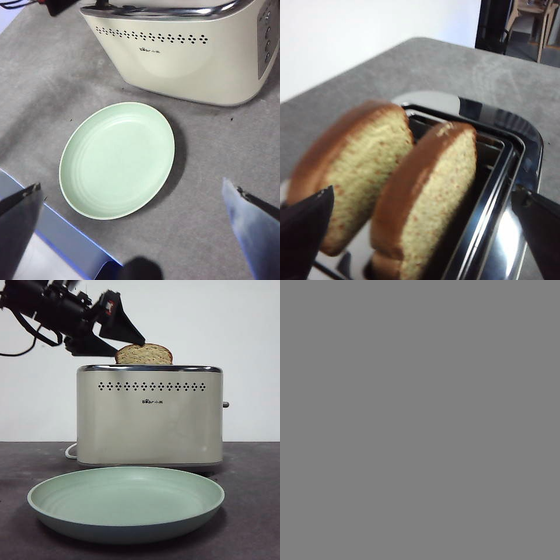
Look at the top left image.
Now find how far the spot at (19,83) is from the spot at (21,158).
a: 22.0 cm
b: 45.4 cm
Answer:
a
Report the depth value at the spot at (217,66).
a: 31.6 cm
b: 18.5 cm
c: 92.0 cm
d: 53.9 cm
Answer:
a
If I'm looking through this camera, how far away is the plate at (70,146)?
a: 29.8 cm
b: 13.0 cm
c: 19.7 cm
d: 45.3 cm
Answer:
d
